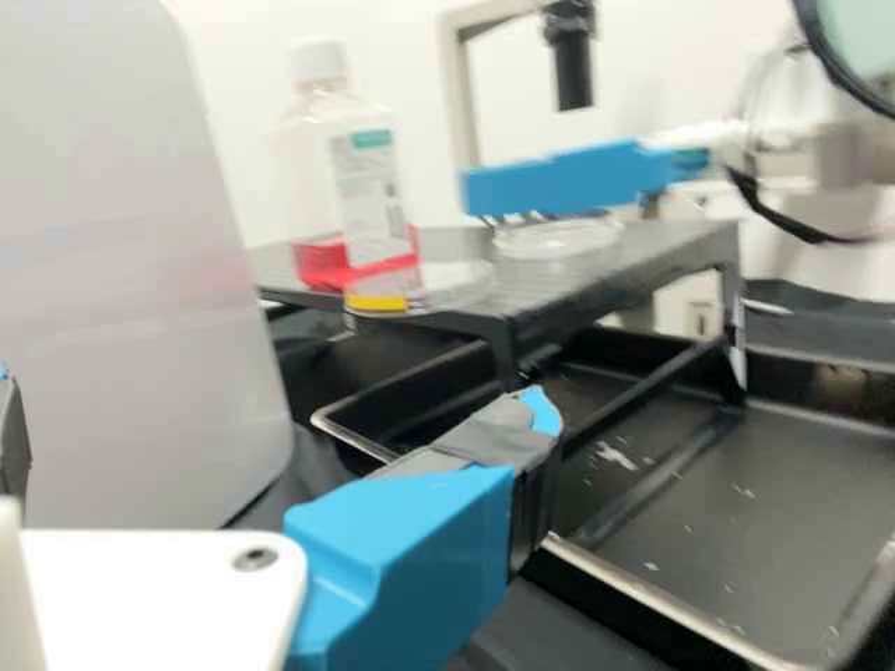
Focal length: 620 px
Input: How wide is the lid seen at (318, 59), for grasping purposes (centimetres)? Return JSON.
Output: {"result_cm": 2.5}
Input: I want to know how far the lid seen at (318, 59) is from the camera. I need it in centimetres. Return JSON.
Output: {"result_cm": 40.5}
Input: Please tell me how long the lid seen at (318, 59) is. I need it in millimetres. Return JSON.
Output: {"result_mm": 37}
